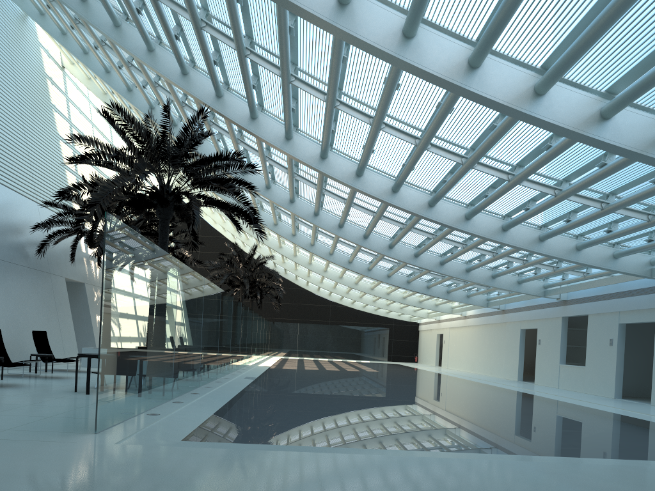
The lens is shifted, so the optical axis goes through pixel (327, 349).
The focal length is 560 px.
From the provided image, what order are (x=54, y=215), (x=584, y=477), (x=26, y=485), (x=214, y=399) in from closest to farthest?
(x=26, y=485) → (x=584, y=477) → (x=214, y=399) → (x=54, y=215)

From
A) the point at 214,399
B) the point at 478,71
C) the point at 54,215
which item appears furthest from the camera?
the point at 54,215

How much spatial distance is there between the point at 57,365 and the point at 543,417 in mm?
15626

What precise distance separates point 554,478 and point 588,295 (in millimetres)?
14783

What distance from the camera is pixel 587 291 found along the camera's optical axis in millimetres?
18570

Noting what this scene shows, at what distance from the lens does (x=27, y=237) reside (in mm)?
18615

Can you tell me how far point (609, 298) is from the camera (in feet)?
56.7

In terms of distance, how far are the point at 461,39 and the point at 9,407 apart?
331 inches

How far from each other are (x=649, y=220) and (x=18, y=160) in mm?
19030

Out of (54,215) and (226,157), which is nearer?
(226,157)

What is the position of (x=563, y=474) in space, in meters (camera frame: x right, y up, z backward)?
(2.43, -1.29, -5.75)

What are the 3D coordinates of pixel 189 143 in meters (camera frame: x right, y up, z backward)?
(-3.24, 4.84, -13.12)

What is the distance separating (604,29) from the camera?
589 cm

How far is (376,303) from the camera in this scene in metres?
38.0

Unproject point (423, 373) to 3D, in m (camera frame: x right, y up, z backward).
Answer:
(4.87, -1.21, -28.42)

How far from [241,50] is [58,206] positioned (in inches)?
421

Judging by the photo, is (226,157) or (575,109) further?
(226,157)

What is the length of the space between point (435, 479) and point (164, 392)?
614 centimetres

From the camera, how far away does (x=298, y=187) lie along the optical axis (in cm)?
1870

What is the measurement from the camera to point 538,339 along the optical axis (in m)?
22.3

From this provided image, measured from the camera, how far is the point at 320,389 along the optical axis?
1533cm

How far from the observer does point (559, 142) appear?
8.68 m

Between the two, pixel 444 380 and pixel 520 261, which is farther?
pixel 444 380
